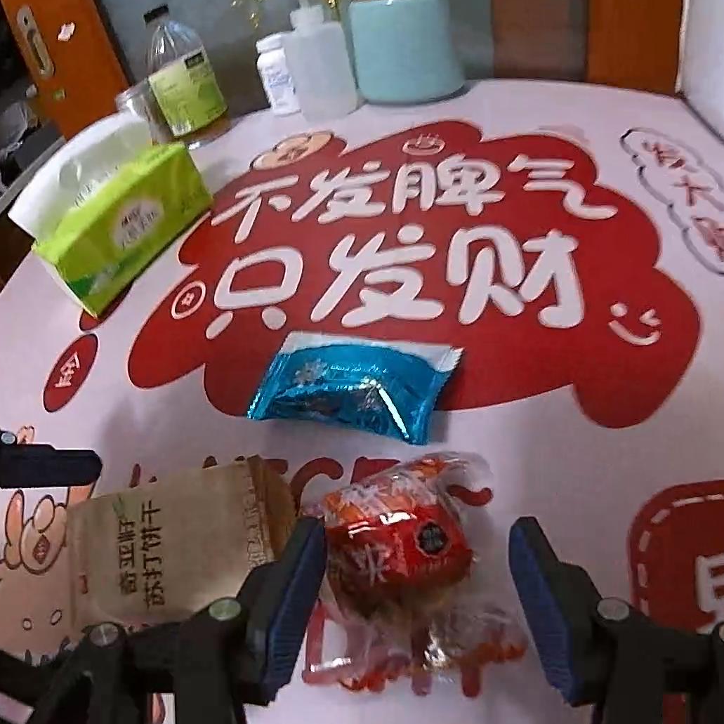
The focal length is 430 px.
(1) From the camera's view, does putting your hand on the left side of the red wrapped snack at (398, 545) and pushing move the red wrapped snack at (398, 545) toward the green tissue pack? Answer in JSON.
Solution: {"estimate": "no"}
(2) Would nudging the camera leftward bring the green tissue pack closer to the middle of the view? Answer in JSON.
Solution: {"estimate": "yes"}
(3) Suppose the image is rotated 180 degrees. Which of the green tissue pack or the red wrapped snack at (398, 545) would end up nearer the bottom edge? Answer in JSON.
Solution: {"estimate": "the green tissue pack"}
